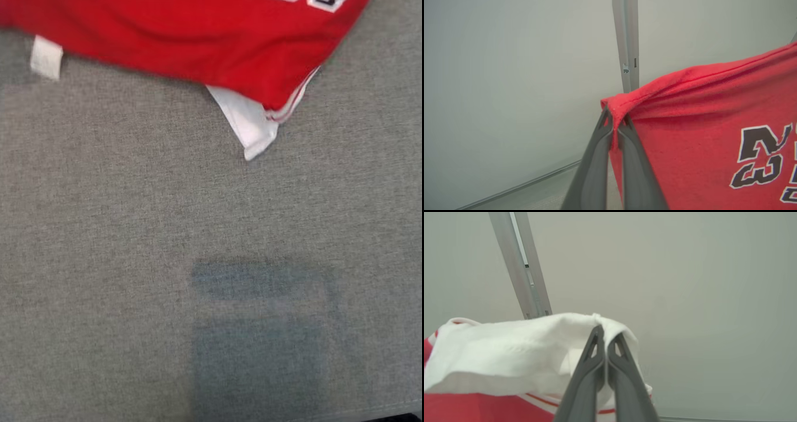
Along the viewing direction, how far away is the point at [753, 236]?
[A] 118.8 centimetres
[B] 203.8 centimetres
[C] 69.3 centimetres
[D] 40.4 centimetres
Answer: D
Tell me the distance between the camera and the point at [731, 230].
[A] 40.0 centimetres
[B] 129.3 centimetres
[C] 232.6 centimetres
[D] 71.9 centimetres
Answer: A
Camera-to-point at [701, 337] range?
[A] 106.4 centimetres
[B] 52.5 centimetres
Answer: B
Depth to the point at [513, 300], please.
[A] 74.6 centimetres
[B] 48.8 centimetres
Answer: B
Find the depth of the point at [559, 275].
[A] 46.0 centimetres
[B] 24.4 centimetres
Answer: A
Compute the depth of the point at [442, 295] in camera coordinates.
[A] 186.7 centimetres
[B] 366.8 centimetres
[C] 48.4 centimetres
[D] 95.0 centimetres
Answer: C
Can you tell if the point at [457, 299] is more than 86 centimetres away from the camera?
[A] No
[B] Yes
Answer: A
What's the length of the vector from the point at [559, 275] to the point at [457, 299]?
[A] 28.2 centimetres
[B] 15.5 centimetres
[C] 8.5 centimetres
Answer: A
